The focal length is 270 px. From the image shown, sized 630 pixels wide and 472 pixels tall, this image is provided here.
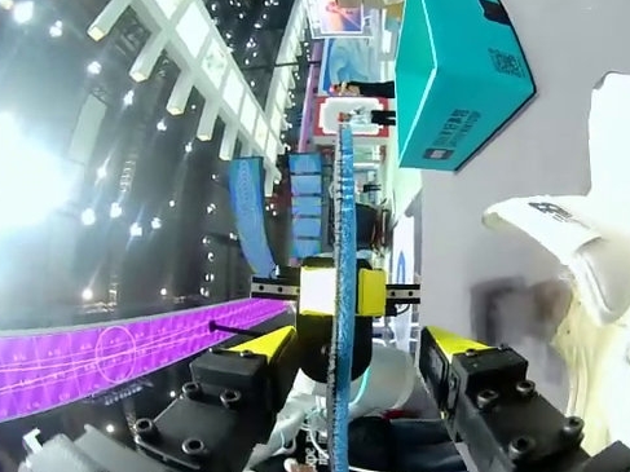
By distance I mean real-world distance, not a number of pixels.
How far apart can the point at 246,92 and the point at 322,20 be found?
3090mm

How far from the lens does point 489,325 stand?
0.370 m

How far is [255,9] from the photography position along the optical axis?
687.0 cm

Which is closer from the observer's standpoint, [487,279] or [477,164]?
[487,279]

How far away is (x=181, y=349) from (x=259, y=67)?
8565 mm

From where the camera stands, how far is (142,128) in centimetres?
468.9

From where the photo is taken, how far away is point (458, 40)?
0.785 ft

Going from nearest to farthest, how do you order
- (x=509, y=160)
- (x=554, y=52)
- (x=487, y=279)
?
(x=554, y=52)
(x=509, y=160)
(x=487, y=279)

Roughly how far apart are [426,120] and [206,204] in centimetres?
739.4

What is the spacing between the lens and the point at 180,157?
234.13 inches

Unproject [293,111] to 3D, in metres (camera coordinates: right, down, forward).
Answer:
(-0.795, -3.880, 8.023)

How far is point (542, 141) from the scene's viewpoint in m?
0.231

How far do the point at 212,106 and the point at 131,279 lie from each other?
4.640 m

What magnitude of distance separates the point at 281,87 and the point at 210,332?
25.493 ft

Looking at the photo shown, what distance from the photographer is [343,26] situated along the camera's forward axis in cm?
569.9

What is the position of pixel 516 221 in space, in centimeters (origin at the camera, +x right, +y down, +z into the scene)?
(7.1, -0.5, 7.8)

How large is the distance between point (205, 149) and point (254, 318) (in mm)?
5092

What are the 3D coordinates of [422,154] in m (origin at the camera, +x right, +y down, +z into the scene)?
(0.209, -0.163, 0.496)

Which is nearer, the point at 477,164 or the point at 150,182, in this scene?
the point at 477,164

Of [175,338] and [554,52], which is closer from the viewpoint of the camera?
[554,52]

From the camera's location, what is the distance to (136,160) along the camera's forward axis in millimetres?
4691

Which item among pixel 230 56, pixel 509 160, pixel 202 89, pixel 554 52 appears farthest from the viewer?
pixel 230 56

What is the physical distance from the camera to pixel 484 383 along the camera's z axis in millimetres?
61
